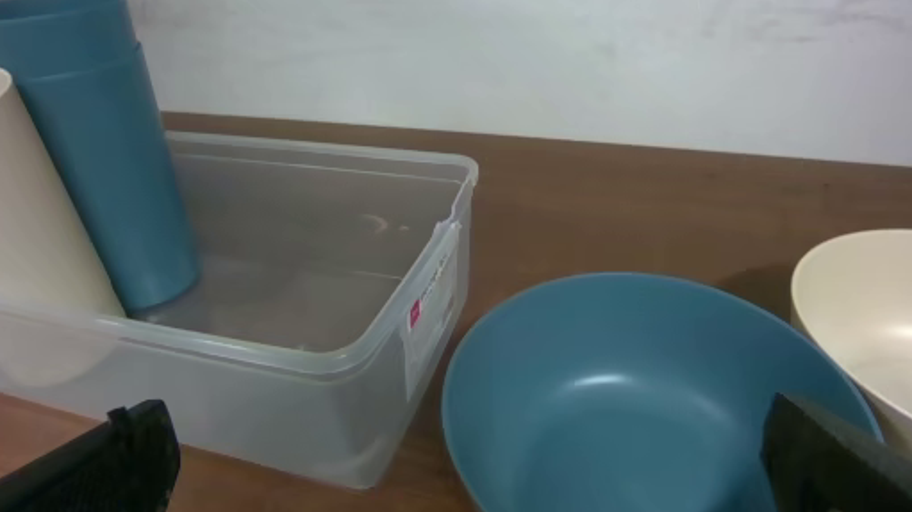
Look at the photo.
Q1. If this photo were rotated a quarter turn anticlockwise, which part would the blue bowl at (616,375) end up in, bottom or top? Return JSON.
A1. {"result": "top"}

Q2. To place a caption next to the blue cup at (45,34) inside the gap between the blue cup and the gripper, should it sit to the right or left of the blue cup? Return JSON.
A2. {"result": "right"}

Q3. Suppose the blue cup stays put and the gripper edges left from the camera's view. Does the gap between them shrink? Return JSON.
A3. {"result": "yes"}

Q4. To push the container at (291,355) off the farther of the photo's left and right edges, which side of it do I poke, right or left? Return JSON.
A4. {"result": "left"}

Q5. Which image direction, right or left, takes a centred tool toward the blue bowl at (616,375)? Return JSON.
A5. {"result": "right"}

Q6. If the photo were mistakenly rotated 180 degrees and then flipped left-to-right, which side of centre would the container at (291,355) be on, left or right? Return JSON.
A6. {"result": "left"}

